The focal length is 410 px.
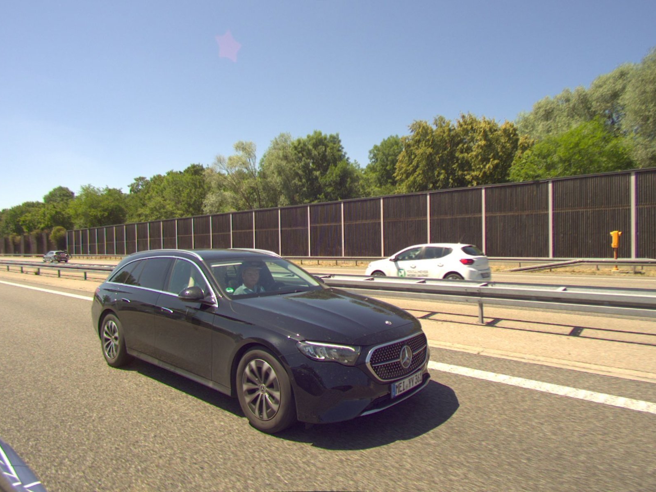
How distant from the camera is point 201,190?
225ft

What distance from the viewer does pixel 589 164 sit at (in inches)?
977

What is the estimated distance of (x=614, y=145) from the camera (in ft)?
78.4

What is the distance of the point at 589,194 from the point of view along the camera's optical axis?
922 inches

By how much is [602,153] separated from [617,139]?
7.24 ft

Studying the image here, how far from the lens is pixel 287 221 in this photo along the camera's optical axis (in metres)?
39.5

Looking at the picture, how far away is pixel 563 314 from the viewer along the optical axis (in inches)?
317

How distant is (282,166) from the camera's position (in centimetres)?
5432

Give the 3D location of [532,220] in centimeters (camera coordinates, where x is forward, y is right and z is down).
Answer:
(2539, 1262, -152)

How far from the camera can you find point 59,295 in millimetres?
13464

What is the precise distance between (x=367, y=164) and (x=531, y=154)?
52568 millimetres

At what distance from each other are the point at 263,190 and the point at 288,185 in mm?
7399

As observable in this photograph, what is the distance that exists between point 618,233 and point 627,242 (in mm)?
1671

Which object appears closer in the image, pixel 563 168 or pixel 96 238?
pixel 563 168

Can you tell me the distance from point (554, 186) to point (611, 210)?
3153mm

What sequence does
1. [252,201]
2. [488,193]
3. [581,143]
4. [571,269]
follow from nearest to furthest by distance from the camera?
1. [571,269]
2. [581,143]
3. [488,193]
4. [252,201]

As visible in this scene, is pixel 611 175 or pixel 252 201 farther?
pixel 252 201

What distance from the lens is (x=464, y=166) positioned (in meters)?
30.2

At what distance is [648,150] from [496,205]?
14158 millimetres

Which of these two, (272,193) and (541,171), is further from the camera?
(272,193)

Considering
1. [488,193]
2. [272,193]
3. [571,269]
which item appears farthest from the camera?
[272,193]

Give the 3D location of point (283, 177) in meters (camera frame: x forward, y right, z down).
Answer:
(54.77, -6.07, -8.98)

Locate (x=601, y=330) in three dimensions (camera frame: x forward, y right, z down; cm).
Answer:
(665, 440, 132)
